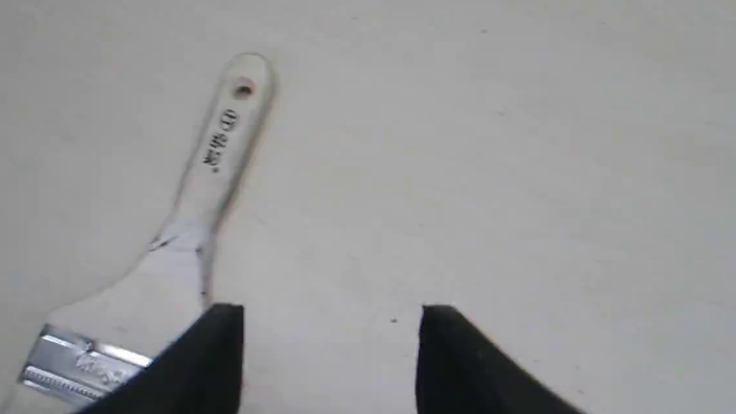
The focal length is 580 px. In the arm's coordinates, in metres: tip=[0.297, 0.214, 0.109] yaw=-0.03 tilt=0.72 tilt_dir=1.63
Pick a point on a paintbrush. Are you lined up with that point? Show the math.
Paintbrush: pixel (190, 214)
Going straight down, the gripper lands at: (347, 389)
Offset right in the image: about -0.080 m
Offset up in the image: about 0.083 m
Image right, in the arm's axes = (cos(yaw), sin(yaw)) = (cos(-0.03), sin(-0.03)) = (1.000, -0.030)
Image up, in the arm's axes = (-sin(yaw), cos(yaw)) = (0.030, 1.000)
Move = offset right * image right + offset up * image up = -0.080 * (1.000, -0.030) + 0.083 * (0.030, 1.000) = (-0.078, 0.085) m
New position = tip + move = (0.297, 0.214) + (-0.078, 0.085) = (0.219, 0.299) m
Distance to move = sqrt((-0.078)^2 + 0.085^2) = 0.115 m
Lined up (within 0.02 m)? 0.115 >= 0.02, so no
